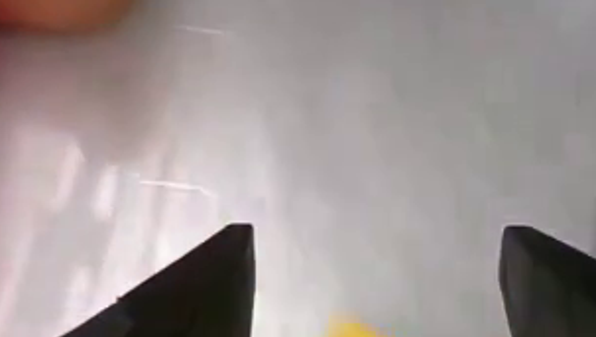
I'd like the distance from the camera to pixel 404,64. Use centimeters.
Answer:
41.8 centimeters
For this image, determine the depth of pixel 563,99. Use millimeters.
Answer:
419 millimeters
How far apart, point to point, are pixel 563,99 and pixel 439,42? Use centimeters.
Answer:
9.0 centimeters
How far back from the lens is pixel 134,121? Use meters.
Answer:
0.362 meters
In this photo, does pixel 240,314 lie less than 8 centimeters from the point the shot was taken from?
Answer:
no
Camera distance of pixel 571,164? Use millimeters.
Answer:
388 millimeters
